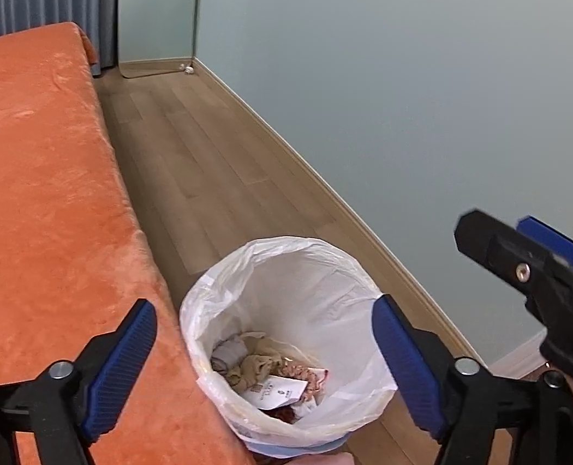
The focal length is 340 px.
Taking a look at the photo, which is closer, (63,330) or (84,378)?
(84,378)

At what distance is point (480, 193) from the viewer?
0.806 meters

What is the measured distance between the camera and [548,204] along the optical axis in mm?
647

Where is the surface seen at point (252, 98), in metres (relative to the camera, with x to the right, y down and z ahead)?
(-0.161, -0.649, 1.542)

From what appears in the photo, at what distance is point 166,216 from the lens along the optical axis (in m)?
1.091

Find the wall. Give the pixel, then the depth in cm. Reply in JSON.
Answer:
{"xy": [452, 84], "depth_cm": 76.0}

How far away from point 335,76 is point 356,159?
305mm

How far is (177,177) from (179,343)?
3.226ft

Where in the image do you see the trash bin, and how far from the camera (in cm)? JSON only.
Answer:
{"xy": [288, 345], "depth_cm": 54.7}

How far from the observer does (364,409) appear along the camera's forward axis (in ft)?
1.050

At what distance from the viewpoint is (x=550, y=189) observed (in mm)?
633

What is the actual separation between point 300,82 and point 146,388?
1215 millimetres

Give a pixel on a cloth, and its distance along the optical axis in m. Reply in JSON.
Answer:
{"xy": [256, 367], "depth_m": 0.481}

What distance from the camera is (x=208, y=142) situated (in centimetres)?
142.8

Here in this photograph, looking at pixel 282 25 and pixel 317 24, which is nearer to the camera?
pixel 317 24

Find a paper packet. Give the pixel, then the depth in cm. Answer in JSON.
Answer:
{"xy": [280, 392], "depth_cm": 47.7}

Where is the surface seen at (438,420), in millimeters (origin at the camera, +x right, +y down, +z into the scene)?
(40, 50, 72)

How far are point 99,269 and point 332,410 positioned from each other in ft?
1.134

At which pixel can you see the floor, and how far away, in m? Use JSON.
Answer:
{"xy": [207, 160], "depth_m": 1.344}

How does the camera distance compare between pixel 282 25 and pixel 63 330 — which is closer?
pixel 63 330

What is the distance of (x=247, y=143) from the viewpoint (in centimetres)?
148.7

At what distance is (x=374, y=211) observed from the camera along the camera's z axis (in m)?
1.150
